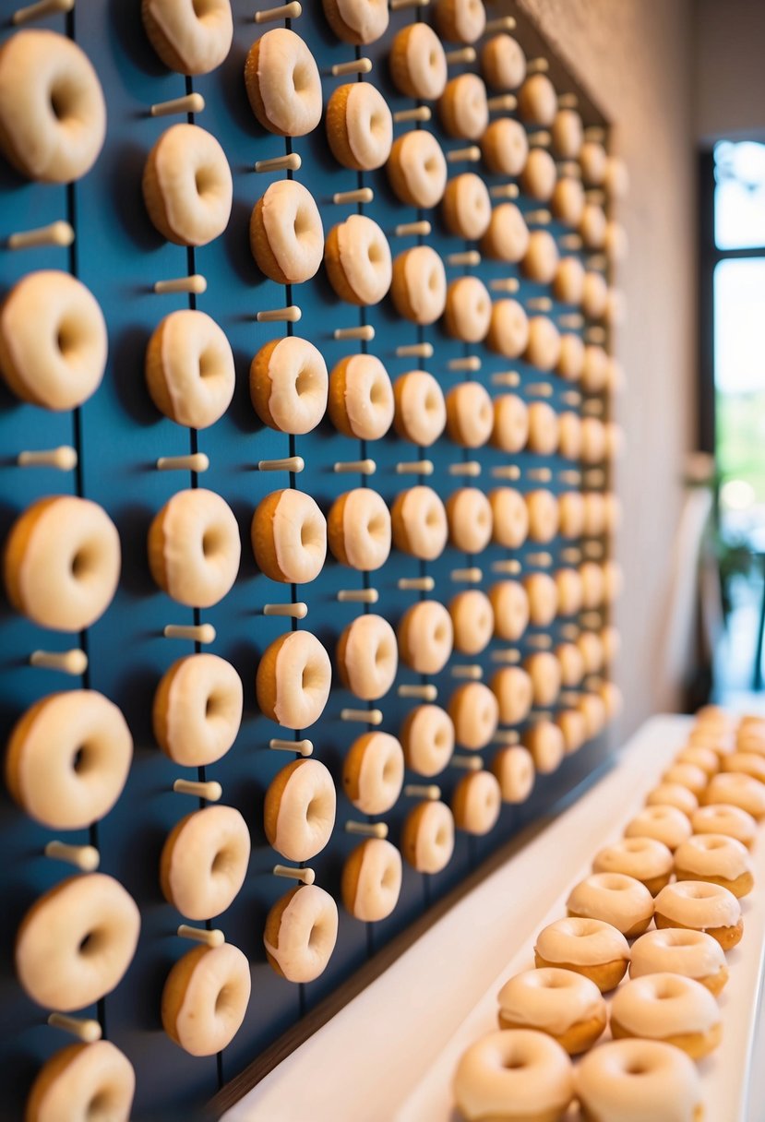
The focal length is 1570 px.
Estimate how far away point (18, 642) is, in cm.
90.0
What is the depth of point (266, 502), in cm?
109.0
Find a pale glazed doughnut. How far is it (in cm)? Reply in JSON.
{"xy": [77, 941], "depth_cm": 89.8}
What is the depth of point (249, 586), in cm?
110.2
